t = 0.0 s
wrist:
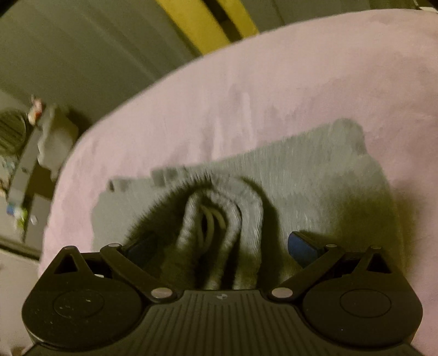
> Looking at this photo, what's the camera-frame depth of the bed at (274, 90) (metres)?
0.258 metres or so.
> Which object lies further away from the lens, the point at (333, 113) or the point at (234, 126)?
That would be the point at (234, 126).
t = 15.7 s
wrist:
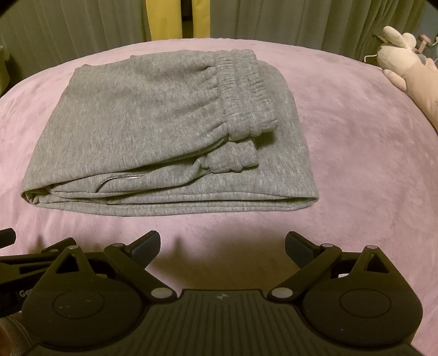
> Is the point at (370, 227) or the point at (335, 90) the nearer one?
The point at (370, 227) is nearer.
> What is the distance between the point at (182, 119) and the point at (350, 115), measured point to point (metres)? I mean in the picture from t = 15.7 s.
Estimated: 0.277 metres.
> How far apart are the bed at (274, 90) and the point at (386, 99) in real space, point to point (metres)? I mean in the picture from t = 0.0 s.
Best guess: 0.157 metres.
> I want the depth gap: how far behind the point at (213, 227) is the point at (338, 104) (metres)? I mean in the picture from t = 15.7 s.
It's 0.089 metres deeper.
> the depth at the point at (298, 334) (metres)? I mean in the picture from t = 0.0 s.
0.040 metres or so.
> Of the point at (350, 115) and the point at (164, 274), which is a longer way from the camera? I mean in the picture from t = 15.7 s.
The point at (350, 115) is further away.
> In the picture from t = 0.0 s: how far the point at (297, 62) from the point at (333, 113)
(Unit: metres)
approx 0.120 metres
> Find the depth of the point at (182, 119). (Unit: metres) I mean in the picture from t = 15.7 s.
Approximately 0.193 metres.
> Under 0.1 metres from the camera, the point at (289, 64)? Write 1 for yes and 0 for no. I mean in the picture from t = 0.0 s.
0
